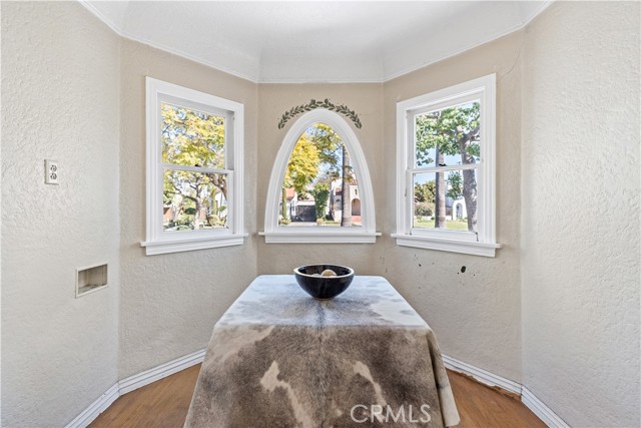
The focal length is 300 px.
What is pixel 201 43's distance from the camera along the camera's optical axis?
7.45ft

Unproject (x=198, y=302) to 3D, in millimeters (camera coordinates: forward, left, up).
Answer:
(2346, 963, -698)

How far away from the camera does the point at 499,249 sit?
6.64 feet

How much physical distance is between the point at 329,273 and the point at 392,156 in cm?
143

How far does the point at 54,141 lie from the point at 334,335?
167 centimetres

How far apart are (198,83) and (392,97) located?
5.29ft

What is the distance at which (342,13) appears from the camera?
215cm

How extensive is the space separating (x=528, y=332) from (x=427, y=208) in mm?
1092

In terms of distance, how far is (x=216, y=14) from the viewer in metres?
2.11

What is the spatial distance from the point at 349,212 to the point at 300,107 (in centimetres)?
106

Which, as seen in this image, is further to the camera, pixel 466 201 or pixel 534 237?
pixel 466 201

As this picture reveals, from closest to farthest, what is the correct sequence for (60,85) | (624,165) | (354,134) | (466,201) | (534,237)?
(624,165) → (60,85) → (534,237) → (466,201) → (354,134)

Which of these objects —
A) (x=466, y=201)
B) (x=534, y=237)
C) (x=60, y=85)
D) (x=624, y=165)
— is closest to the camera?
(x=624, y=165)

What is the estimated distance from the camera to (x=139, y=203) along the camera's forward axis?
2059 mm

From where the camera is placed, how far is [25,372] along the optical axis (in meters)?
1.39

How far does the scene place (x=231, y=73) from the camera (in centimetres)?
250

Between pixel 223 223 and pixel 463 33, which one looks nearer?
pixel 463 33

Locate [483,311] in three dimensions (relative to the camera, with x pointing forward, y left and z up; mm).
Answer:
(2092, -1149, -686)

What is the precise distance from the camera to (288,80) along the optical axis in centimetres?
267

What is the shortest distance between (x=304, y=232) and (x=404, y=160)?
108 centimetres

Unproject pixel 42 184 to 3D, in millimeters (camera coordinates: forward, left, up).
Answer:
(1452, 1362, 142)

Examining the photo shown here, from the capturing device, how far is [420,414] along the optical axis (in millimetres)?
1080

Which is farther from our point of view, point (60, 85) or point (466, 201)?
point (466, 201)
